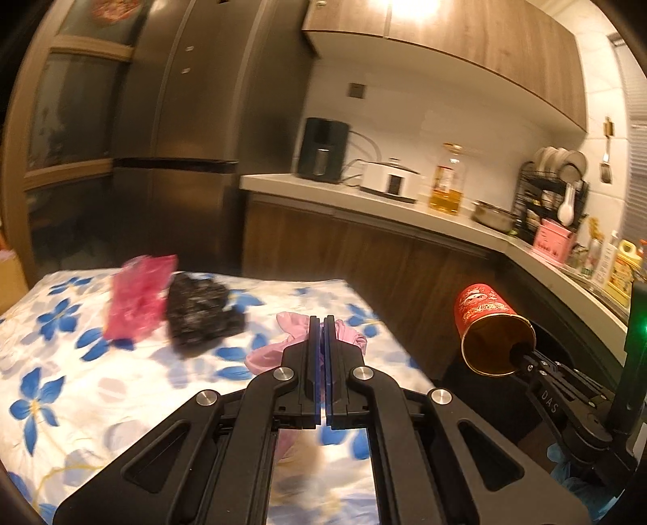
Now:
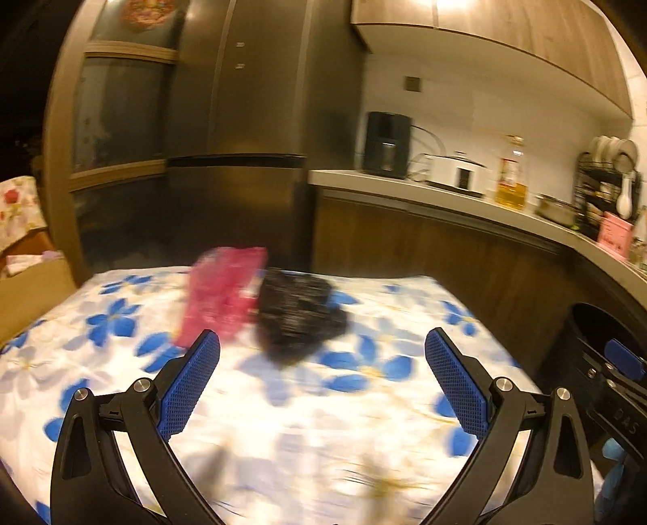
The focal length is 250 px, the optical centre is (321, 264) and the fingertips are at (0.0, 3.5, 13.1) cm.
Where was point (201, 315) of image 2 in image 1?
[123, 313]
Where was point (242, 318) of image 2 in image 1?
[157, 316]
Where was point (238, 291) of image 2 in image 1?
[153, 293]
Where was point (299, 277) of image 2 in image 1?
[202, 281]
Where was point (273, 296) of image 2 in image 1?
[178, 298]
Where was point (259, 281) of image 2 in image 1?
[169, 285]
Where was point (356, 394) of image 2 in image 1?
[241, 383]
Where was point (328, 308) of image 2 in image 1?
[224, 309]
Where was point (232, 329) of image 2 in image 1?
[148, 325]
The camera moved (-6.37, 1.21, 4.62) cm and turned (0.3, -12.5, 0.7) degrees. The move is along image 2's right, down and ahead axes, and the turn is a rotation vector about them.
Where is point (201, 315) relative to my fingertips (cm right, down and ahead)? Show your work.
Same point in image 1: (123, 313)
Lens distortion: too large to triangulate
Depth ≈ 22.3 cm
Right of the camera ≈ -11.9 cm
Down from the camera ≈ 5.0 cm
From the fingertips = (right, down, depth) - fingertips = (-11.9, 5.0, 22.3) - (0.0, 3.5, 13.1) = (-11.9, 1.5, 9.2) cm
Is that point where the fingertips would close? no
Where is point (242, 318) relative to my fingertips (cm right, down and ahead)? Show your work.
Same point in image 1: (157, 316)
Lens distortion: too large to triangulate
Depth ≈ 27.2 cm
Right of the camera ≈ -9.1 cm
Down from the camera ≈ 6.2 cm
From the fingertips = (right, down, depth) - fingertips = (-9.1, 6.2, 27.2) - (0.0, 3.5, 13.1) = (-9.1, 2.7, 14.1) cm
Is that point where the fingertips would close? no
